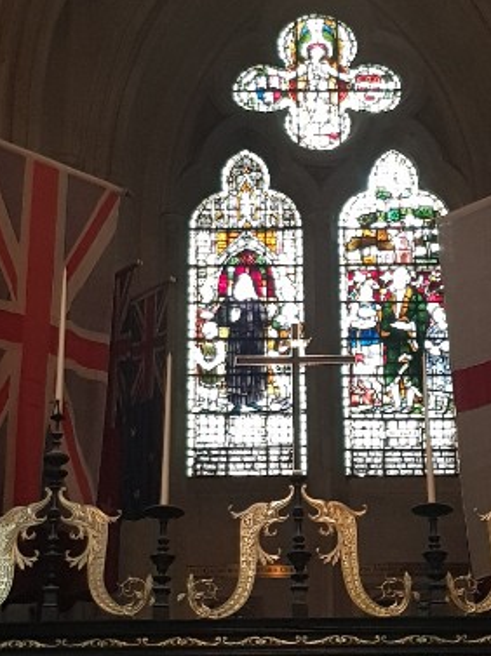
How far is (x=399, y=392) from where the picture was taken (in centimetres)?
1597

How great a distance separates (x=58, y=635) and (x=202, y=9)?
11.7 meters

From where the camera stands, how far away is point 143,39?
53.4ft

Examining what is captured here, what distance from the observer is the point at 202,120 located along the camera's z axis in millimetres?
17266

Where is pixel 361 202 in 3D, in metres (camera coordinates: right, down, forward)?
(1.19, -1.29, 16.91)

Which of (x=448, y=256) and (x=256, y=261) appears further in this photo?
(x=256, y=261)

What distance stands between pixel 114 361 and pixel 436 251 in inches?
184

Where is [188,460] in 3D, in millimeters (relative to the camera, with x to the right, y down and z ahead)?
(-538, 1258, 15582)

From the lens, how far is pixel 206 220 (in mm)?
16795

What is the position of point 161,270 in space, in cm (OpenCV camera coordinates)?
(-82, -56, 1606)

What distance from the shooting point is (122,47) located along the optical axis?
16.1 metres

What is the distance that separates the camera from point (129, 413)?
508 inches

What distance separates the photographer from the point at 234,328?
53.1ft

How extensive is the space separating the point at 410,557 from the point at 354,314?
2.66 meters

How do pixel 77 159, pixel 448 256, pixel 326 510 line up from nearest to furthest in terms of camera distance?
pixel 326 510 → pixel 448 256 → pixel 77 159

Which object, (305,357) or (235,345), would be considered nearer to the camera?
(305,357)

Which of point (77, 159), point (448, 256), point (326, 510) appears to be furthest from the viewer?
point (77, 159)

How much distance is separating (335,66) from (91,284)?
8.68 meters

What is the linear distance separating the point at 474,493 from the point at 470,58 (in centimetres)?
788

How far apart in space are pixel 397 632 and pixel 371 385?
31.9 ft

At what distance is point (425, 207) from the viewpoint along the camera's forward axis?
1689 centimetres

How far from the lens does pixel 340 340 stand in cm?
1608

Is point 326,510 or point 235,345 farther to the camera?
point 235,345
